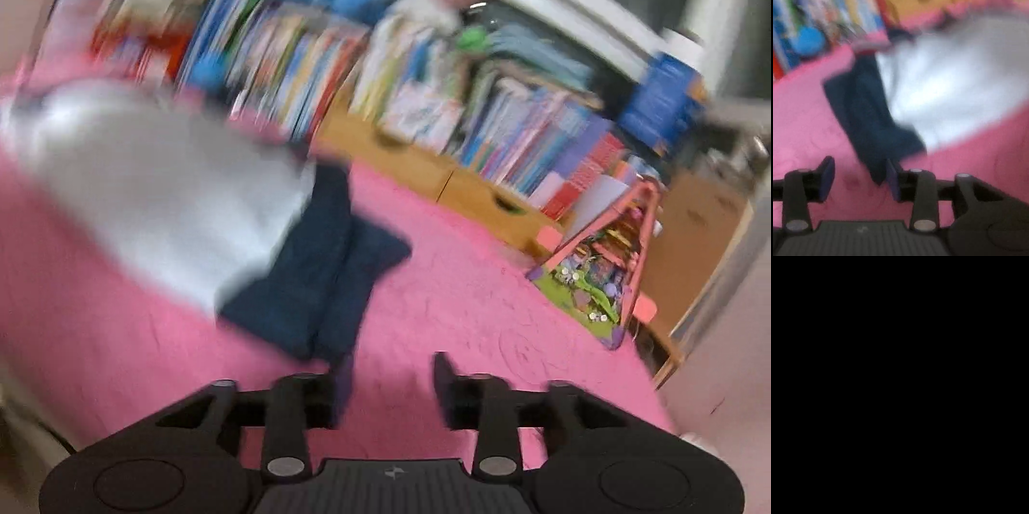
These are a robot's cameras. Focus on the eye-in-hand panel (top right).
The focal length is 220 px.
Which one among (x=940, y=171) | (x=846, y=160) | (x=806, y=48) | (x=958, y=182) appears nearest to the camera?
(x=958, y=182)

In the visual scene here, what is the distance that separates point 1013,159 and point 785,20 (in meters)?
0.560

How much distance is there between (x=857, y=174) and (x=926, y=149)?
2.79 inches

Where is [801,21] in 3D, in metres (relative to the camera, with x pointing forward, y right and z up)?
(0.479, -0.254, 0.280)

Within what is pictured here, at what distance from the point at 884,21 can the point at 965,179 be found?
0.615m

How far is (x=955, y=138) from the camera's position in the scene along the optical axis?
203mm

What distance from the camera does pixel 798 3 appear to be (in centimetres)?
45.6

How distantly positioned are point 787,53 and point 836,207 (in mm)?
467

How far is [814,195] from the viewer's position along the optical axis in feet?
0.307

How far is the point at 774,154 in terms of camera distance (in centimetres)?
25.6

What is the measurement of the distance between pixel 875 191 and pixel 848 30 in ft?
1.697

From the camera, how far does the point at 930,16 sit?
615 millimetres

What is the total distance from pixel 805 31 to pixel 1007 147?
49.8cm

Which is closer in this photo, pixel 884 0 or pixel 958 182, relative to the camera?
pixel 958 182

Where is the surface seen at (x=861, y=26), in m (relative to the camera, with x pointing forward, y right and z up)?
(0.598, -0.111, 0.306)

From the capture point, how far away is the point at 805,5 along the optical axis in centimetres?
47.3

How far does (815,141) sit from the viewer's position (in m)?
0.261

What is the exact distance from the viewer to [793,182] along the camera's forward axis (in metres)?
0.085

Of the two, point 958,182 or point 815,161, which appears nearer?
point 958,182

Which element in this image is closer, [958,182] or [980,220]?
[980,220]

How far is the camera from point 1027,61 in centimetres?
27.7

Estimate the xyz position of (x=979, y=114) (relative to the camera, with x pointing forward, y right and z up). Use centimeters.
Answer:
(21.3, 8.1, 1.2)

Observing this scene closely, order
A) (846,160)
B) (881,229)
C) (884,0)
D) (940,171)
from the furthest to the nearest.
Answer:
(884,0) → (846,160) → (940,171) → (881,229)
